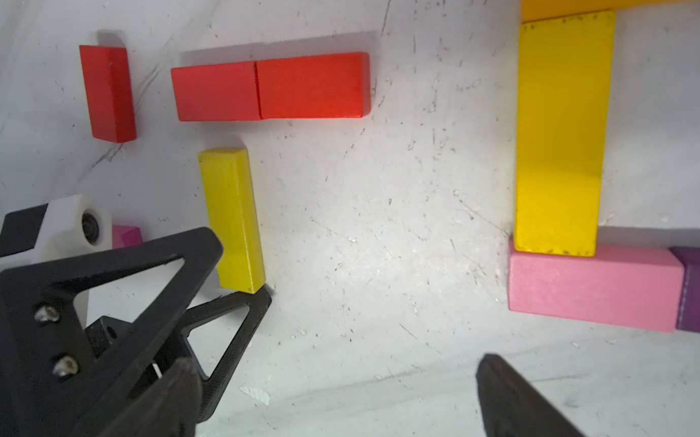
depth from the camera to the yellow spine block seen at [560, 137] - 138mm
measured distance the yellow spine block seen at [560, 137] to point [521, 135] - 14mm
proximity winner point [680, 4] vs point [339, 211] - Point [680, 4]
